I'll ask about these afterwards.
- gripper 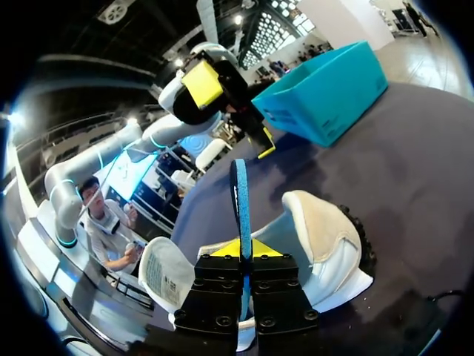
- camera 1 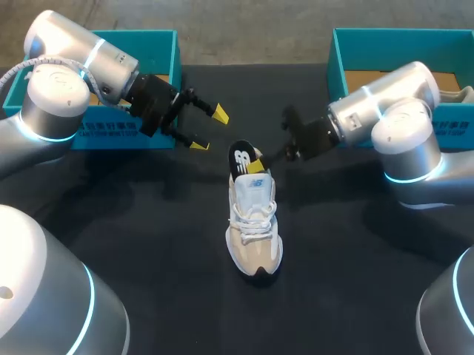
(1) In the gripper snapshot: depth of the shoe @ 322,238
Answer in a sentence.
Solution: Its depth is about 3.1in.
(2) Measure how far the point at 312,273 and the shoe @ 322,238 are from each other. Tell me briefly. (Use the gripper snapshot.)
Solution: About 0.9in apart.
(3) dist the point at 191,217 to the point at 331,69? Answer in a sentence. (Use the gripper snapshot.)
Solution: My estimate is 25.1in.
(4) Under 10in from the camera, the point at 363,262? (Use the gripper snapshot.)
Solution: yes
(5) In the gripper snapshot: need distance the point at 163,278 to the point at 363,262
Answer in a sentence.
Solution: I'd say 7.0in.
